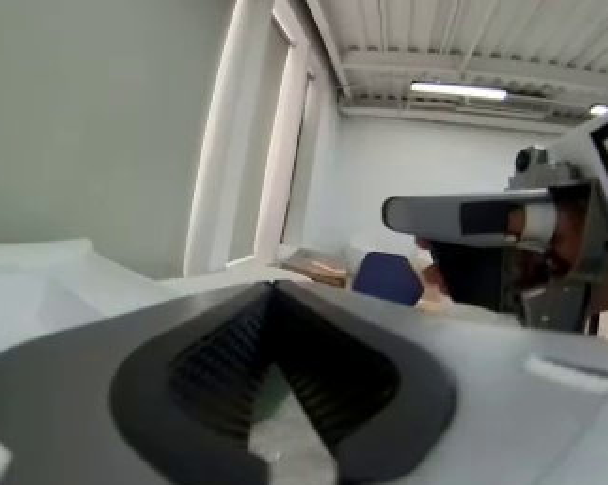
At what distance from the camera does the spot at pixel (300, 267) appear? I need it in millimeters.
I'd estimate 2137 millimeters.
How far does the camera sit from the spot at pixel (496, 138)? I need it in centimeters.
I'd estimate 373.3 centimeters.
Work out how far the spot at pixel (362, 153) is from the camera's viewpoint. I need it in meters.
The depth is 4.124 meters.
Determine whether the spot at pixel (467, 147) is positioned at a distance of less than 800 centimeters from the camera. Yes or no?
Yes
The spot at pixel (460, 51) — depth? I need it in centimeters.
Approximately 245.9 centimeters.
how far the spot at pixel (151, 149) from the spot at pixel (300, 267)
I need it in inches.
Around 52.8 inches.
